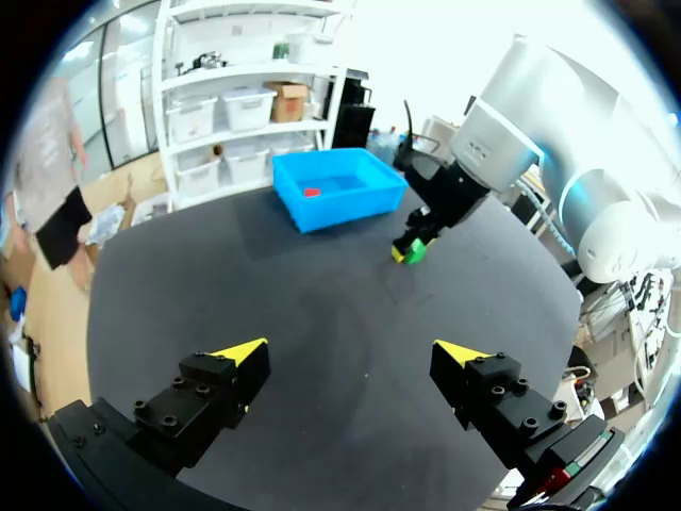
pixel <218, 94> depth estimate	37.8 in
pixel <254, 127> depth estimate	41.9 in
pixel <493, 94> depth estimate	5.5 in
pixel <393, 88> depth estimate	72.0 in
